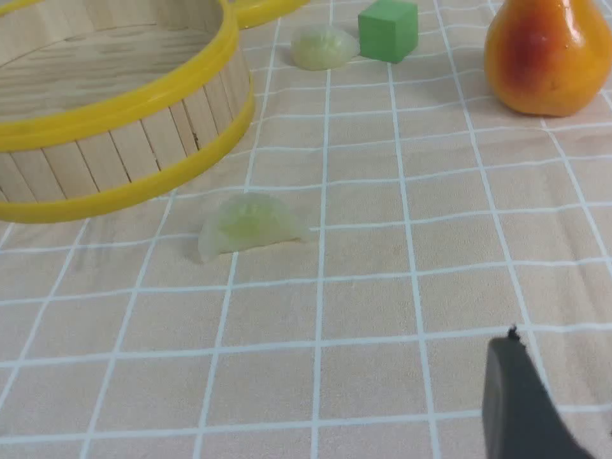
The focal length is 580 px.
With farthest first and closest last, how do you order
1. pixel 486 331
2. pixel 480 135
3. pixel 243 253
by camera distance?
pixel 480 135, pixel 243 253, pixel 486 331

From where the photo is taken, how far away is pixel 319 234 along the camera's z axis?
32.9cm

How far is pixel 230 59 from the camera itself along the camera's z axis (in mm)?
391

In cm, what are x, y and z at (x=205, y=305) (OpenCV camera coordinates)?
(-5.2, 3.9, 30.2)

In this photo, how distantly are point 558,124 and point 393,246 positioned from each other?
0.154 metres

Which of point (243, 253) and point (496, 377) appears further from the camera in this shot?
point (243, 253)

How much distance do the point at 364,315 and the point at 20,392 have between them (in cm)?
16.5

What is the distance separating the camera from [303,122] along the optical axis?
418mm

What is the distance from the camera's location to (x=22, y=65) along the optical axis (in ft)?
1.570

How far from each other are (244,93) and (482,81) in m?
0.176

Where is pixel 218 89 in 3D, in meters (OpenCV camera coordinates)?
(-0.056, -0.091, 0.381)

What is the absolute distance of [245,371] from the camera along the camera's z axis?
0.267 metres

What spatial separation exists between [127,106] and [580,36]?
270mm

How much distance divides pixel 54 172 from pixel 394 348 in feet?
0.731

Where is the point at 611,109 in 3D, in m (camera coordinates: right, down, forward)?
(0.203, -0.080, 0.377)

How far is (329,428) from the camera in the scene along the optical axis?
0.240m

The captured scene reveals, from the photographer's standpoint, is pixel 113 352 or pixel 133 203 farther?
pixel 133 203

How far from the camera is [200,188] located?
1.238ft

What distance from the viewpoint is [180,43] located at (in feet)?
1.561

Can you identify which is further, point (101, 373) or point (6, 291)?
point (6, 291)

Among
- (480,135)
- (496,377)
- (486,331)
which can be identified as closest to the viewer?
(496,377)

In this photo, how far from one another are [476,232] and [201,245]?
0.151 m

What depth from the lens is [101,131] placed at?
0.338 m
